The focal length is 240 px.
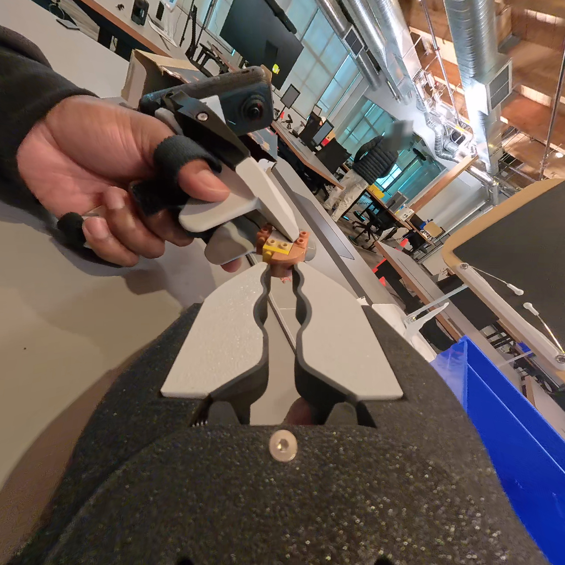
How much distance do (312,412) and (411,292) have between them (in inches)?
67.87

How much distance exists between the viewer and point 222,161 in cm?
14.5

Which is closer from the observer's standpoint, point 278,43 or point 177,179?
point 177,179

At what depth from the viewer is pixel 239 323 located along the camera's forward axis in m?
0.086

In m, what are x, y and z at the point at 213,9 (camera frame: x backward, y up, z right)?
(-3.997, 4.598, -1.169)

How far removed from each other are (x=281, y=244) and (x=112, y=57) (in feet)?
2.196

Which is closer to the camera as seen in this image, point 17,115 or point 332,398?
point 332,398

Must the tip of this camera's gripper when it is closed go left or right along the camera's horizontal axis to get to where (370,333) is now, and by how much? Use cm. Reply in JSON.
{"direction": "right", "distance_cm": 3.1}

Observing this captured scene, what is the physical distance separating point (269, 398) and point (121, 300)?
139 millimetres

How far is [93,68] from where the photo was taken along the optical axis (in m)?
0.404

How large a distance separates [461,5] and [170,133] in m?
4.048

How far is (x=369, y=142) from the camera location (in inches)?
121.34

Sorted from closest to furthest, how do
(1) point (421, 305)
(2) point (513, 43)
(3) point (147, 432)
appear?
(3) point (147, 432), (1) point (421, 305), (2) point (513, 43)

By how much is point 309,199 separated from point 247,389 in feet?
2.419

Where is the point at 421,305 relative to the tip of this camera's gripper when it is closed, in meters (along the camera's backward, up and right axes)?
(-1.502, -0.168, 0.968)

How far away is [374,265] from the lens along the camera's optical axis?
412.3 cm

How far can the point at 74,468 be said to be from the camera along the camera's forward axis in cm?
4.9

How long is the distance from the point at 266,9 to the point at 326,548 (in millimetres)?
6273

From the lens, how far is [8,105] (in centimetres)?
13.6

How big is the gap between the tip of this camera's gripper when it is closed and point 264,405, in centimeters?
12.0

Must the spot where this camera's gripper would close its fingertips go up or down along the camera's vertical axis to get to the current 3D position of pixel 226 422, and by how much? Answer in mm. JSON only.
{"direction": "down", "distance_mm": 43}

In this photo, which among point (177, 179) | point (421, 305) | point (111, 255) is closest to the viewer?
point (177, 179)

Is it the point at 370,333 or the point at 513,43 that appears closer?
the point at 370,333

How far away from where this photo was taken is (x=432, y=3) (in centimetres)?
375.7

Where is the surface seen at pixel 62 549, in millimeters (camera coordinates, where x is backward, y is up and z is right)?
(-37, -42, -35)

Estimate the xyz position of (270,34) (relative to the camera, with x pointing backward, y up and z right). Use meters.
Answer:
(-4.321, 4.520, -0.217)

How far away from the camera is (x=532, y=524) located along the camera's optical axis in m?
0.276
